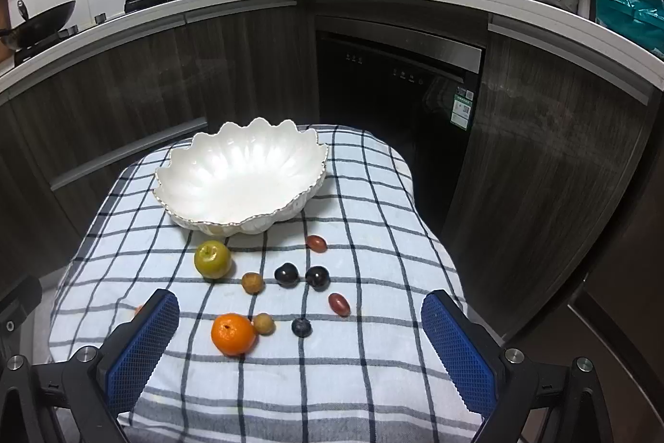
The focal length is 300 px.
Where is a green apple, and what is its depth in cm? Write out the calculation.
Position in the image: (213, 259)
Edges: (200, 244), (226, 276)
Size in pixels = √((226 − 200)² + (276 − 244)²) = 41 px
Real size ≈ 5.0 cm
Depth = focal length × real size ÷ size in pixels = 300 × 5.0 ÷ 41 = 36.6 cm
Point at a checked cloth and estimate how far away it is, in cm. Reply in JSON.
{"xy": [368, 233], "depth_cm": 39.8}
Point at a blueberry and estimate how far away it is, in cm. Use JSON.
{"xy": [301, 327], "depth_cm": 29.3}
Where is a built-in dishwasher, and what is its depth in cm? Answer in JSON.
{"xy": [397, 83], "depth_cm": 65.0}
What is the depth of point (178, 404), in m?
0.233
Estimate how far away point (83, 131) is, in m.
0.690
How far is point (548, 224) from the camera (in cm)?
40.4
